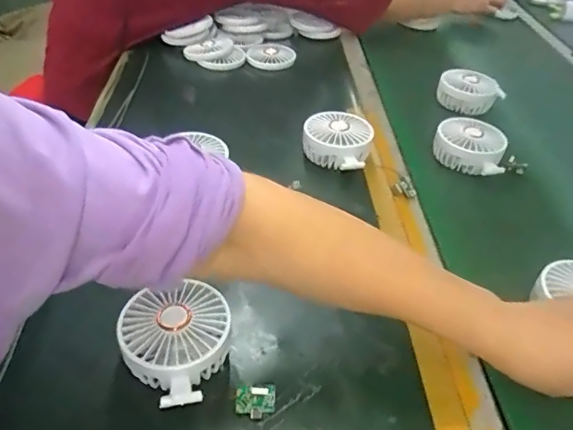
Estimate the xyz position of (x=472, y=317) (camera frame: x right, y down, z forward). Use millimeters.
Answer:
(134, 74, 356)

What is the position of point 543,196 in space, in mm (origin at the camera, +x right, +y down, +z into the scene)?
(364, -26, 703)

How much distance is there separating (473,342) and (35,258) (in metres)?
0.302

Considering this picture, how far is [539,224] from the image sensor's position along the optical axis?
71.8cm

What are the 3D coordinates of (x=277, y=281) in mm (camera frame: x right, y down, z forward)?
(-7, 48, 352)

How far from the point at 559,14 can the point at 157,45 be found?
86.8cm

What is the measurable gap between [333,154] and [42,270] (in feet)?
1.326

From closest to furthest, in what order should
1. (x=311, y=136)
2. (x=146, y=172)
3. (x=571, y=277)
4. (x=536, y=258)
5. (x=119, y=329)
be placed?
(x=146, y=172) → (x=119, y=329) → (x=571, y=277) → (x=311, y=136) → (x=536, y=258)

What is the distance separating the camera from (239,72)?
0.821 m

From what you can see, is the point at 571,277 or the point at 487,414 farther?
the point at 571,277

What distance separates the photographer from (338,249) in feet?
1.105

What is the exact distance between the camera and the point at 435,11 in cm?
99.7

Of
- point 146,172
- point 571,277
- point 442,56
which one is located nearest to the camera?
point 146,172

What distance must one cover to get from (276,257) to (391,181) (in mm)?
285

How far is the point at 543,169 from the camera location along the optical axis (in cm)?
72.7

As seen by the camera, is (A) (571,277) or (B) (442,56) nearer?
(A) (571,277)

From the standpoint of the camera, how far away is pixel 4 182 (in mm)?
222

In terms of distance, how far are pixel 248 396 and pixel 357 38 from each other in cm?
73.5

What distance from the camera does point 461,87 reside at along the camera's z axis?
740 millimetres

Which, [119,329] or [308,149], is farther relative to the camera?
[308,149]

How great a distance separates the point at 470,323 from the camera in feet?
1.174

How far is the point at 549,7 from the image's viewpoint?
1.112 meters

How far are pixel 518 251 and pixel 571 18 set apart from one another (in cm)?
62.9
